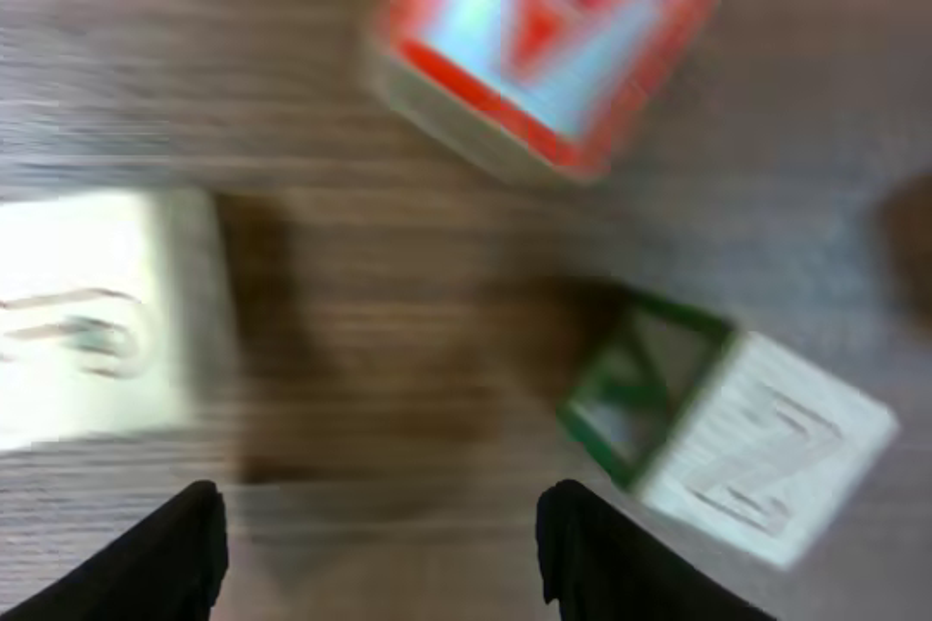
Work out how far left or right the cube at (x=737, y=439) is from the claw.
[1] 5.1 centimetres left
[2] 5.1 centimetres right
[2] 5.1 centimetres right

